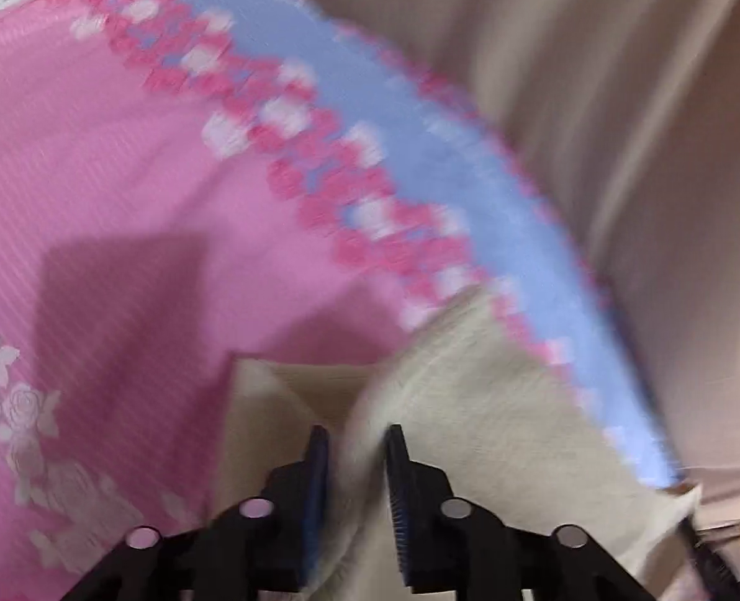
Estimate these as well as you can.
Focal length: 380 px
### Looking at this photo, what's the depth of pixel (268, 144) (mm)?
213

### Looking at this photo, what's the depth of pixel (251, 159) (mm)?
202

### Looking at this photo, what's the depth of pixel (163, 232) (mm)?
162

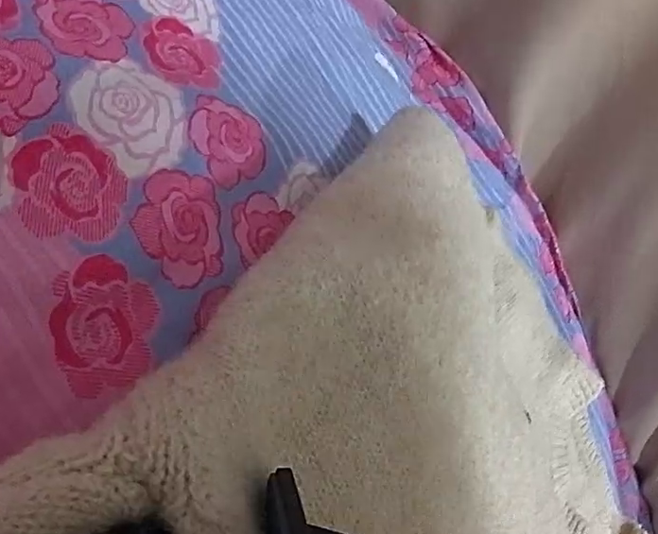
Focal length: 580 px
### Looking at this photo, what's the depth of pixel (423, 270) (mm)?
169

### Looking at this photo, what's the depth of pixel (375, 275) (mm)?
155

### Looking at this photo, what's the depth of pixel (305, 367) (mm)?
127

